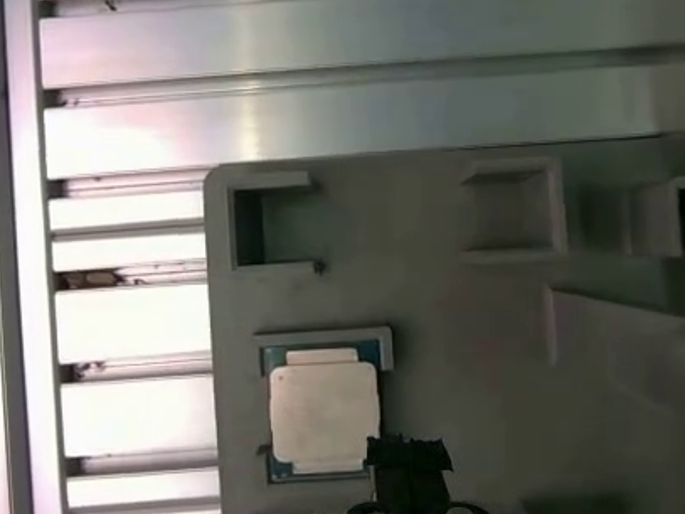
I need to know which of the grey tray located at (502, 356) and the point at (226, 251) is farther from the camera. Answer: The grey tray located at (502, 356).
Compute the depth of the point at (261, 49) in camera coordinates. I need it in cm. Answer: 28.6 centimeters.
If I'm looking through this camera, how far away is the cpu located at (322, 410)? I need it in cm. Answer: 26.9 centimeters.
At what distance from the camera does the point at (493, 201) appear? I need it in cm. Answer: 27.9 centimeters.
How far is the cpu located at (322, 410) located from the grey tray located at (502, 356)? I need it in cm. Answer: 7.9 centimeters.
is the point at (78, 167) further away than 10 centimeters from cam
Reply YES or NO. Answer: YES.
